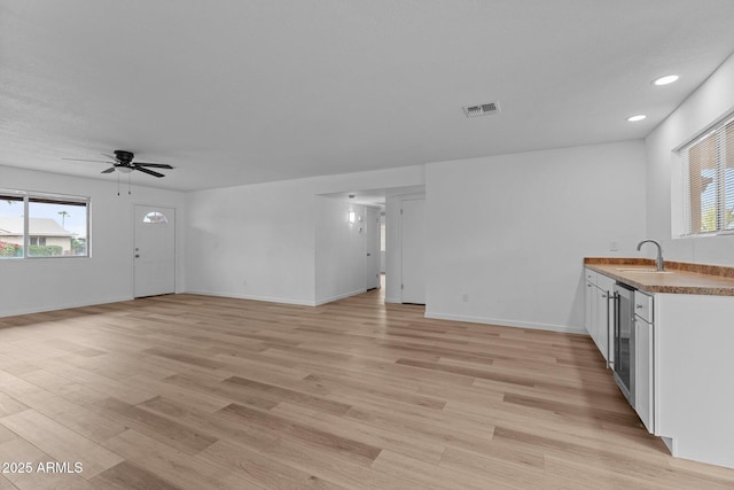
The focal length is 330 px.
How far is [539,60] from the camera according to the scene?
233cm

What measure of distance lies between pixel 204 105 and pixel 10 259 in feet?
17.6

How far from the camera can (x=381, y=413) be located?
235 centimetres

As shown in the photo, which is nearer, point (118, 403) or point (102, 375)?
point (118, 403)

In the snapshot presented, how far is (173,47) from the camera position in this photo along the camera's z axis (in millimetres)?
2143

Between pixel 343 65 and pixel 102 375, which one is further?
pixel 102 375

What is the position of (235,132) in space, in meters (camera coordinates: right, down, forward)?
(-1.56, -1.33, 3.86)

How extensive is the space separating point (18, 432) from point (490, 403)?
3.24 metres

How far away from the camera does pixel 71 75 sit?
2.49 m

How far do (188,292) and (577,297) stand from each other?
825 centimetres

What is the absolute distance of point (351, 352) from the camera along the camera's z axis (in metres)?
3.68

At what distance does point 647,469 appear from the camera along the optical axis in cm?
177

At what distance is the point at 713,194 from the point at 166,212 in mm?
9339

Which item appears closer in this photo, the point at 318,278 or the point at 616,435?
the point at 616,435

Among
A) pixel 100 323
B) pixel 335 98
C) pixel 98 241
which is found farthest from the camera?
pixel 98 241

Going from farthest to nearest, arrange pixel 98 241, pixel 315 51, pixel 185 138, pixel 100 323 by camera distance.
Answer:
pixel 98 241
pixel 100 323
pixel 185 138
pixel 315 51

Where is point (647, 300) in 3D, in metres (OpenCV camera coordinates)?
(1.75, 0.34, 2.03)

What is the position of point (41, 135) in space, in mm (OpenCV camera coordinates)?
(-3876, -1299, 3881)

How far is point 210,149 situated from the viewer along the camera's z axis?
4543 mm

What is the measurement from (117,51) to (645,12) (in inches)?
128

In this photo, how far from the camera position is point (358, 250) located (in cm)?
808

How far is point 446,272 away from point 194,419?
3.93 metres

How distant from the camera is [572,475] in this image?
1.71 m
